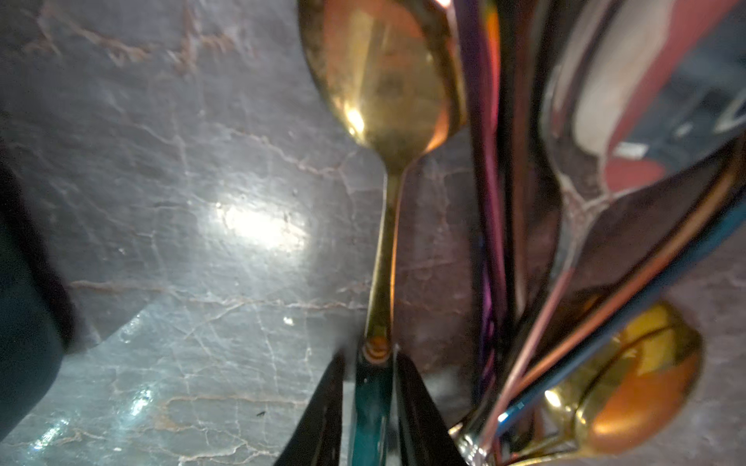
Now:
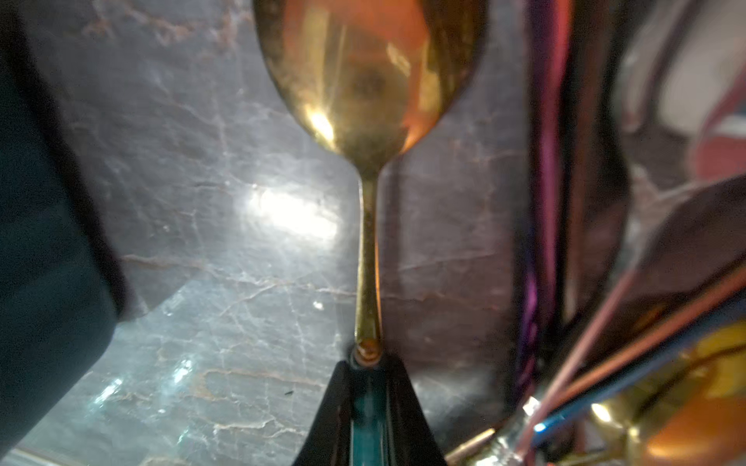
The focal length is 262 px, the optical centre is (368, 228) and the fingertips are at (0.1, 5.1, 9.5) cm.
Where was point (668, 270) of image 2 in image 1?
[596, 268]
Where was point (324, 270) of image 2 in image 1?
[293, 286]
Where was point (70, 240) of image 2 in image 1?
[8, 267]
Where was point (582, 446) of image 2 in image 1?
[539, 432]
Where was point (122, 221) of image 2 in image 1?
[71, 245]
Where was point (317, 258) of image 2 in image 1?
[286, 274]
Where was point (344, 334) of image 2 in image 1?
[315, 347]
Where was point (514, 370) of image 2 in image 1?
[478, 365]
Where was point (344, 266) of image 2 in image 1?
[313, 280]
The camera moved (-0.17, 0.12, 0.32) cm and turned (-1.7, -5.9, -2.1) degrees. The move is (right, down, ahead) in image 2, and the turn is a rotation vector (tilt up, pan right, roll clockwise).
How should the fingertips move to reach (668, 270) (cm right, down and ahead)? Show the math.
In image 1: (596, 268)
Lens distortion: small
Corrected for the turn = (596, 268) rotated by (1.7, 5.9, 2.1) degrees = (645, 273)
Disparity in x = 645 - 668 = -23 px
Pixels from centre = 645 - 368 = 277 px
Depth = (focal length × move right - pixels from centre × move ahead) / disparity = (262 × (-0.17) - 277 × 0.32) / (-23) = (-44.54 - 88.64) / (-23) = -133.18 / (-23) = 5.8 cm
Right of the camera = (x - centre x) × depth / focal length = (668 - 368) × 5.8 / 262 = 6.6 cm
Down from the camera = (y - centre y) × depth / focal length = (270 - 228) × 5.8 / 262 = 0.9 cm
Offset = (right, down, depth) - fingertips = (6.6, 0.9, 5.8) - (0.1, 5.1, 9.5) = (6.5, -4.2, -3.7) cm
Between the fingers? no
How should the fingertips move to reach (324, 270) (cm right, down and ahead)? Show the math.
In image 1: (293, 286)
Lens distortion: small
Corrected for the turn = (293, 286) rotated by (1.7, 5.9, 2.1) degrees = (320, 274)
Disparity in x = 320 - 324 = -4 px, too small to triangulate
Depth ≈ 8.1 cm
Right of the camera = (x - centre x) × depth / focal length = (324 - 368) × 8.1 / 262 = -1.4 cm
Down from the camera = (y - centre y) × depth / focal length = (270 - 228) × 8.1 / 262 = 1.3 cm
Offset = (right, down, depth) - fingertips = (-1.4, 1.3, 8.1) - (0.1, 5.1, 9.5) = (-1.5, -3.8, -1.4) cm
Between the fingers? no
